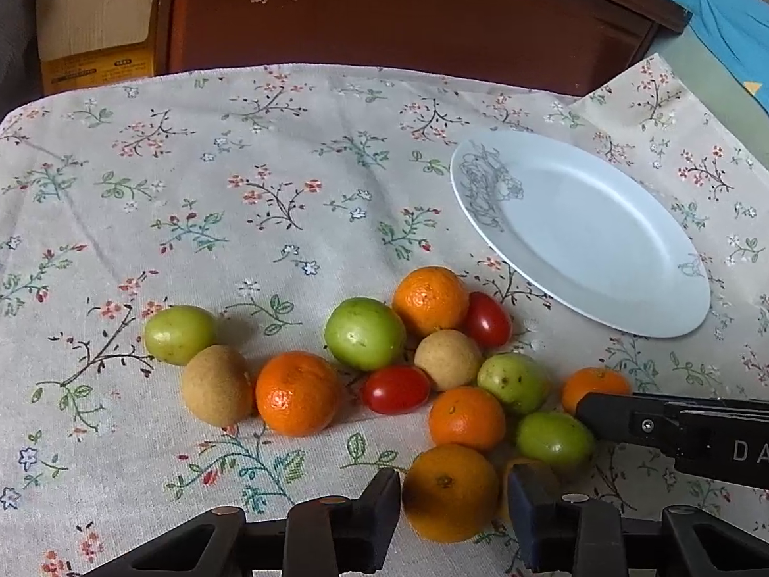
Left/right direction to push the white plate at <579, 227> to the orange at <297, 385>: left.
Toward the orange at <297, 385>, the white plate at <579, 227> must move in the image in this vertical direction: down.
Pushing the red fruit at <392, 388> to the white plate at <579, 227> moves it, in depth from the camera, farther
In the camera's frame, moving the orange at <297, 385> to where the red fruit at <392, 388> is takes 1 in to the right, 0 in down and 1 in forward.
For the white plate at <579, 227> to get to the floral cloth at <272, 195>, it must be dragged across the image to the left.
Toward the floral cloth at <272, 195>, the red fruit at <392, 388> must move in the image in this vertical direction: up.
